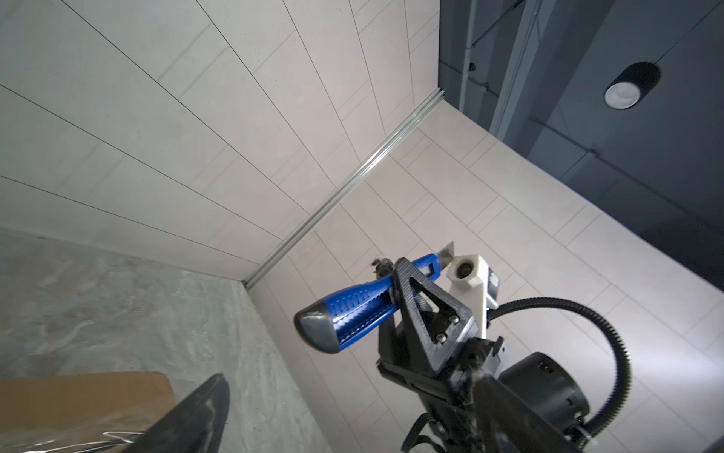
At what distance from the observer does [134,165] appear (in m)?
0.482

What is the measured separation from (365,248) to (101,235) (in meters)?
0.653

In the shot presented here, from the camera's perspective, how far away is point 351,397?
75.2cm

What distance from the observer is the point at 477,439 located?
0.201 meters

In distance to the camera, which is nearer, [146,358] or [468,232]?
[146,358]

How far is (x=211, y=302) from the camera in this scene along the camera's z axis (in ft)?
2.247

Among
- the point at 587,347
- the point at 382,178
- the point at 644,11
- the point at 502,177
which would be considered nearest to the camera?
the point at 587,347

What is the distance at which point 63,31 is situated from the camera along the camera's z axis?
0.328 m

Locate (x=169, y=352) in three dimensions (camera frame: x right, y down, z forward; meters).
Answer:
(-0.348, 0.199, 0.489)

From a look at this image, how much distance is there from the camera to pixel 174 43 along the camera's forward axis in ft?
1.297

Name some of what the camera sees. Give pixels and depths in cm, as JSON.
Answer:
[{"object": "rounded grey end cap", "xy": [313, 329], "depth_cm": 15.6}, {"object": "handle", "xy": [353, 310], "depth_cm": 17.0}]

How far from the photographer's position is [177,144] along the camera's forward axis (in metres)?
0.502

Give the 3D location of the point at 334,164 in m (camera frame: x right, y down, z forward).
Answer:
(-0.051, -0.230, 0.809)

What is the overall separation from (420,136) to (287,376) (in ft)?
2.717

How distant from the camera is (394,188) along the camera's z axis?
859 mm

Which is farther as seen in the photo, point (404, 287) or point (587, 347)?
point (587, 347)

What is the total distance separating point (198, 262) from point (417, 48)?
2.719ft

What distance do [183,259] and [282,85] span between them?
1.647 ft
